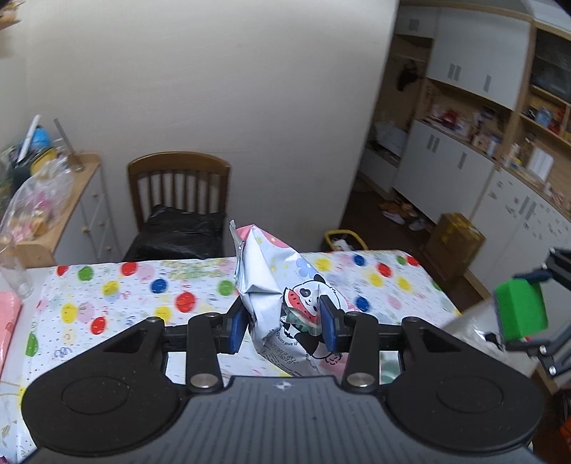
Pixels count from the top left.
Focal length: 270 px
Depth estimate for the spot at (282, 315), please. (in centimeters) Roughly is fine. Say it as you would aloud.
thirteen centimetres

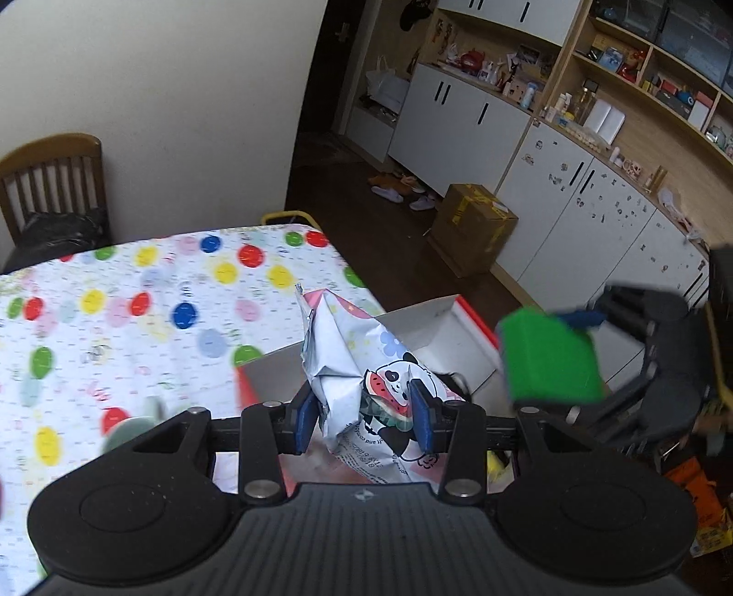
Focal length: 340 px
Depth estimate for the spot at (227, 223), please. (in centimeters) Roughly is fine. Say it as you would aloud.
one hundred twenty-five centimetres

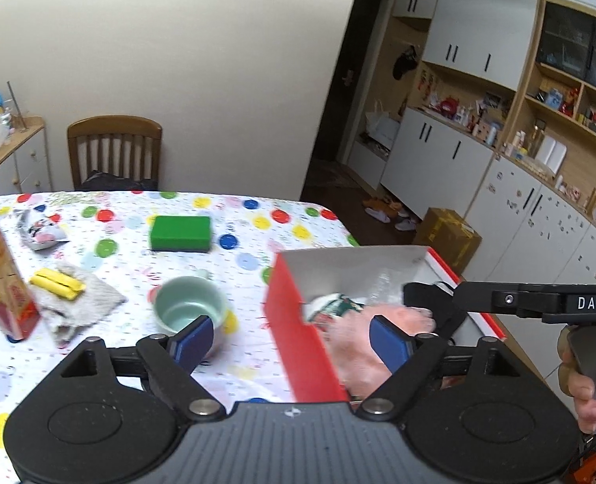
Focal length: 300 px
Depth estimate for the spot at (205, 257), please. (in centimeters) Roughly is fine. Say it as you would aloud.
forty-six centimetres

